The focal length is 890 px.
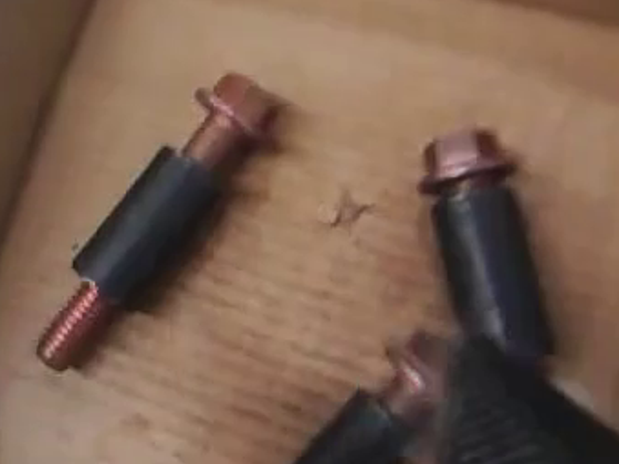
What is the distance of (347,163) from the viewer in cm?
21.6

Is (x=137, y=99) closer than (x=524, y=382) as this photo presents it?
No

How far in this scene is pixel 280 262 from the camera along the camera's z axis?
215 mm

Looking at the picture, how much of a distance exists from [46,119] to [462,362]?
0.470ft

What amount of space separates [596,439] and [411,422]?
10.7cm

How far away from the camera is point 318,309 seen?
21.3cm

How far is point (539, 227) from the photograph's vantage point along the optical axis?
0.700 feet

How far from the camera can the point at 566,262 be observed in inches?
8.40

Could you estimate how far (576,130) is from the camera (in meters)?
0.21

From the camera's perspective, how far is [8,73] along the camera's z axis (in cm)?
19.8

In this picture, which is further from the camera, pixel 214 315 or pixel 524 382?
pixel 214 315

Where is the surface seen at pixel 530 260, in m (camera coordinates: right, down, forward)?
(0.047, 0.006, 0.200)

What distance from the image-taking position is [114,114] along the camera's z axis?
0.720 feet

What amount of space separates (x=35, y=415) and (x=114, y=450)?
0.81 inches

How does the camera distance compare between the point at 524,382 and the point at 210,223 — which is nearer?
the point at 524,382

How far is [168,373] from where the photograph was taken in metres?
0.21

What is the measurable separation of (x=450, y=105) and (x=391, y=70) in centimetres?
1.6

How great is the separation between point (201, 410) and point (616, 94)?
0.12 meters

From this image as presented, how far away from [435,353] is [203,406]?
0.05 meters

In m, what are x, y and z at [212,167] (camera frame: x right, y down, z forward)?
(-0.022, -0.015, 0.207)

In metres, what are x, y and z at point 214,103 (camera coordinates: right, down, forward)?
(-0.022, -0.030, 0.207)
